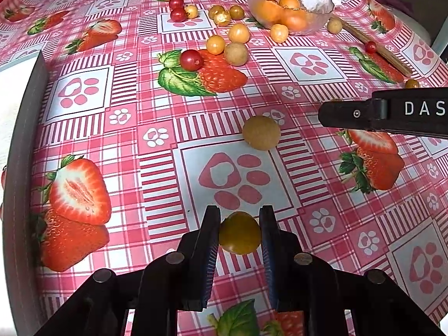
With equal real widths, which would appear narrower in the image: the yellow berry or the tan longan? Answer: the tan longan
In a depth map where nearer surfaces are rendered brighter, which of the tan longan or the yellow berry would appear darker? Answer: the tan longan
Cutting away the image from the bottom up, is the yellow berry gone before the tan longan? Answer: yes
